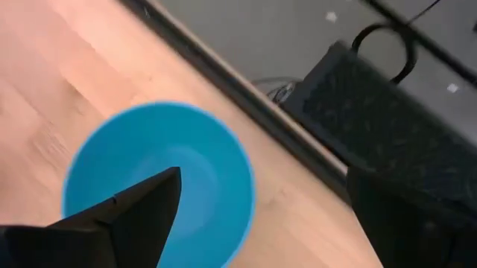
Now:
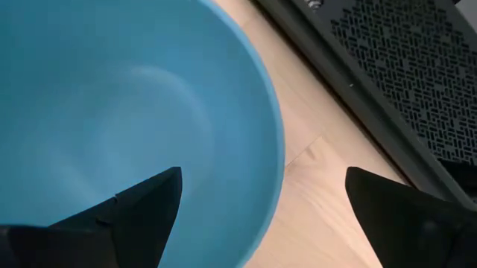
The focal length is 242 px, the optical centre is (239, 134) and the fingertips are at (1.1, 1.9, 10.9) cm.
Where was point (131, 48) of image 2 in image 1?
[170, 136]
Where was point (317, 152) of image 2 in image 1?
[287, 192]
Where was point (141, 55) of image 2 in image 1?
[176, 140]
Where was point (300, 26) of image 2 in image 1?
[268, 120]
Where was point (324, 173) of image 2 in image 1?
[293, 206]
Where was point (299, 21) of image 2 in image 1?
[268, 117]
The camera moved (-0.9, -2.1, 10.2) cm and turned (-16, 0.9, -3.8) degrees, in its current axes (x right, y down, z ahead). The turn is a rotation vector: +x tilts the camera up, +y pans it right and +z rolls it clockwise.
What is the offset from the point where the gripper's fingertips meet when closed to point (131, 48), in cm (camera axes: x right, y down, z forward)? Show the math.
Match in image 1: (170, 136)
Lens distortion: small
Without the rotation = (170, 136) rotated by (16, -0.9, 3.8) degrees = (165, 62)
Shift in x = 165 − 131 = 34 px
Pixels from centre = 165 − 239 = -74 px
Depth = (focal length × move right − pixels from centre × move ahead) ÷ shift = (242 × (-0.9) − (-74) × 10.2) ÷ 34 = (-217.8 − (-754.8)) ÷ 34 = 537 ÷ 34 = 15.8 cm
Right of the camera = (x − centre x) × depth ÷ focal length = (131 − 239) × 15.8 ÷ 242 = -7.1 cm
Down from the camera = (y − centre y) × depth ÷ focal length = (48 − 134) × 15.8 ÷ 242 = -5.6 cm
Offset = (right, down, depth) − fingertips = (-7.1, -5.6, 15.8) − (1.1, 1.9, 10.9) = (-8.2, -7.5, 4.9) cm
Is that point where the fingertips would close? no
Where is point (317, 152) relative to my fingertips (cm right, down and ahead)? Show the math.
Match in image 1: (287, 192)
Lens distortion: small
Without the rotation = (287, 192) rotated by (16, -0.9, 3.8) degrees = (280, 126)
Shift in x = 280 − 317 = -37 px
Pixels from centre = 280 − 239 = 41 px
Depth = (focal length × move right − pixels from centre × move ahead) ÷ shift = (242 × (-0.9) − 41 × 10.2) ÷ (-37) = (-217.8 − 418.2) ÷ (-37) = -636 ÷ (-37) = 17.2 cm
Right of the camera = (x − centre x) × depth ÷ focal length = (317 − 239) × 17.2 ÷ 242 = 5.5 cm
Down from the camera = (y − centre y) × depth ÷ focal length = (152 − 134) × 17.2 ÷ 242 = 1.3 cm
Offset = (right, down, depth) − fingertips = (5.5, 1.3, 17.2) − (1.1, 1.9, 10.9) = (4.4, -0.6, 6.3) cm
Is that point where the fingertips would close? no
